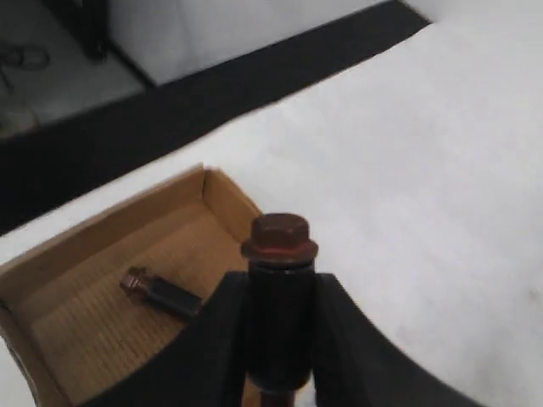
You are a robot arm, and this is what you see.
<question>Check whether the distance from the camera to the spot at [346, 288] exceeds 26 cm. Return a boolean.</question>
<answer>True</answer>
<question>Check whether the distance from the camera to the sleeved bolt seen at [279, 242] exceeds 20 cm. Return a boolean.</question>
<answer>False</answer>
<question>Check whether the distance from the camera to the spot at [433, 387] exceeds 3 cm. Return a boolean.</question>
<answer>True</answer>
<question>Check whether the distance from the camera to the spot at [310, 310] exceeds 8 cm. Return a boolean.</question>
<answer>True</answer>
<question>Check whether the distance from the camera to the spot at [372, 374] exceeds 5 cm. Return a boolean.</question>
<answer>True</answer>
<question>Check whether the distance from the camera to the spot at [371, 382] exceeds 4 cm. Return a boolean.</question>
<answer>True</answer>
